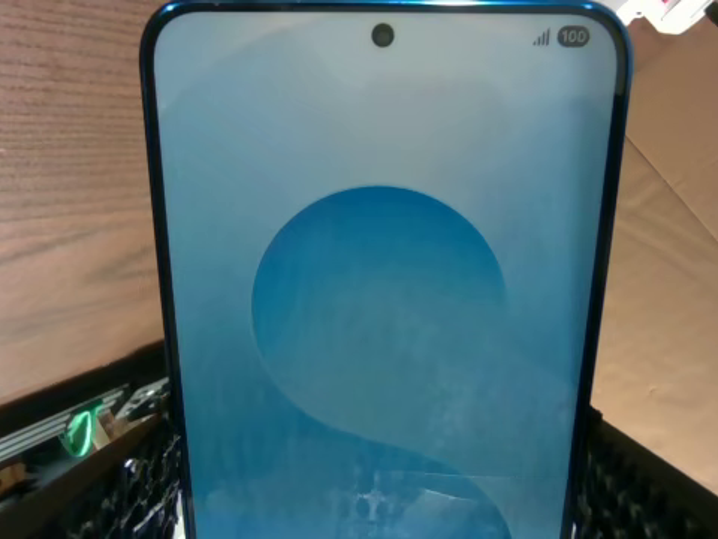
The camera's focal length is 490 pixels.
**What is the distance between the camera and the point at (20, 183)?**
approx. 17.9 centimetres

**Tell me if the phone at (383, 285) is nearer to the camera than 4 centimetres. (Y/N)**
N

**What is the distance between the camera and the point at (611, 402)?**
approx. 79.1 centimetres

**How far is the point at (243, 122) from me, looking through this camera?**
approx. 7.4 centimetres

**From the viewpoint of this shot, is the point at (504, 277) under 6 centimetres away? (Y/N)**
N

**What's the range from the camera to the point at (391, 400)?**
approx. 8.2 centimetres

**Let me check the distance from the phone at (383, 285) to the point at (20, 183).**
approx. 16.5 centimetres

**Depth of the point at (159, 172) from the viewer?**
approx. 7.5 centimetres

